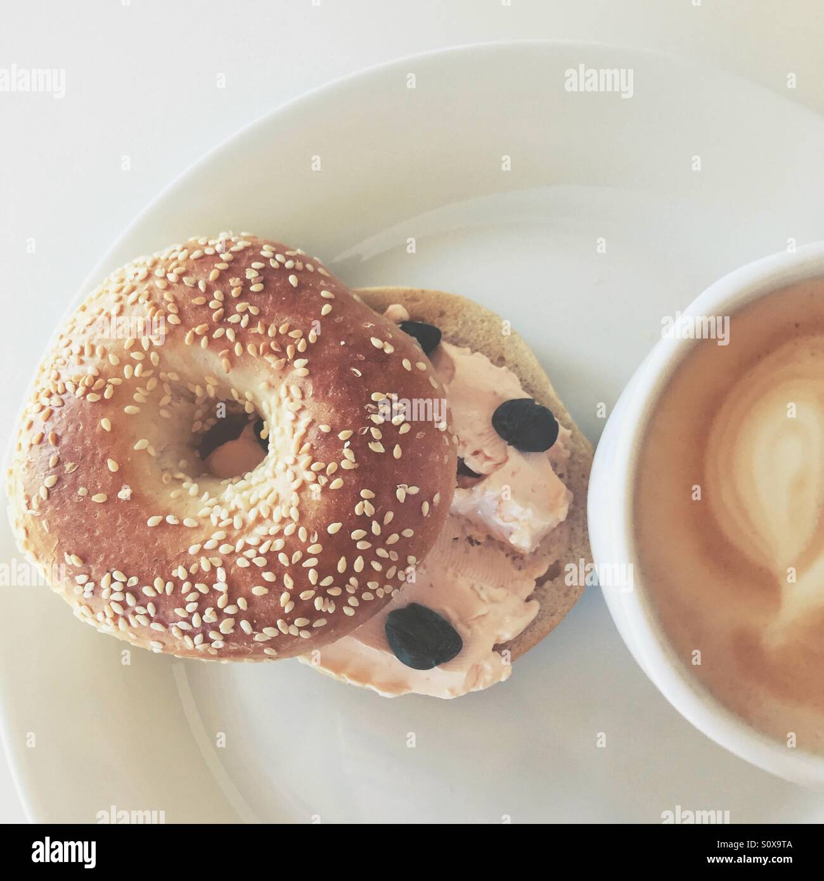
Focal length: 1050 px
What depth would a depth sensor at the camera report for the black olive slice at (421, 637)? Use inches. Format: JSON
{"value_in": 9.7}

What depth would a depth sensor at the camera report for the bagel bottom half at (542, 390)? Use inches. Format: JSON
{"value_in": 10.4}

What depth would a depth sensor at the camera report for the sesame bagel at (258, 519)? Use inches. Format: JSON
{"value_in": 8.9}

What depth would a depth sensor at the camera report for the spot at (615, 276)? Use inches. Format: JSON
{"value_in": 10.5}

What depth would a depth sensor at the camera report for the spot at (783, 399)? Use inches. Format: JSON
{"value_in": 8.0}

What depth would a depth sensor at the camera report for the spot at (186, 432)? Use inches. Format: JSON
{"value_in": 9.8}

